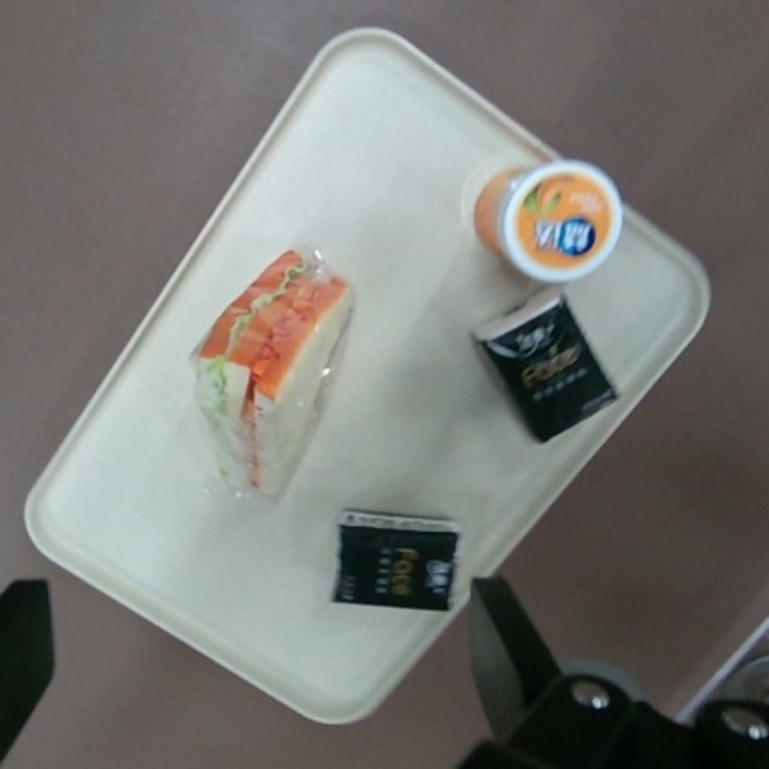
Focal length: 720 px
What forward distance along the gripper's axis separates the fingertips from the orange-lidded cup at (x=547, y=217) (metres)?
0.183
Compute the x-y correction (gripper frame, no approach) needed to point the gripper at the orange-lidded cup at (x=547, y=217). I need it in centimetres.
11.6 right / 8.7 up
